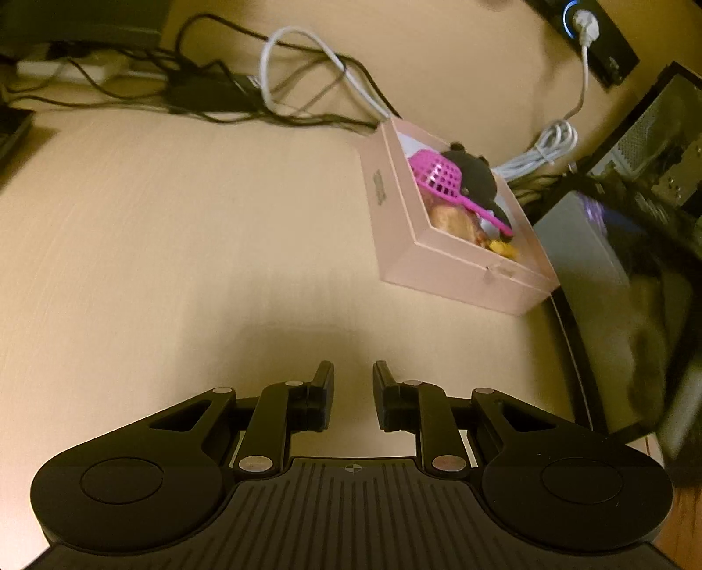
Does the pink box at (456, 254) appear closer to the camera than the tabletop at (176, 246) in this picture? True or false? false
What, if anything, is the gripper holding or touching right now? Nothing at all
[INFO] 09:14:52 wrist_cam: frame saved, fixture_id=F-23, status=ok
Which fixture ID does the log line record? The log line records the fixture ID F-23.
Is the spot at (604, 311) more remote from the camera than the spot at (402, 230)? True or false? true
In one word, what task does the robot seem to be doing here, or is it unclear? Unclear
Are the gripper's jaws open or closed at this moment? The gripper is open, with a gap between its fingers.
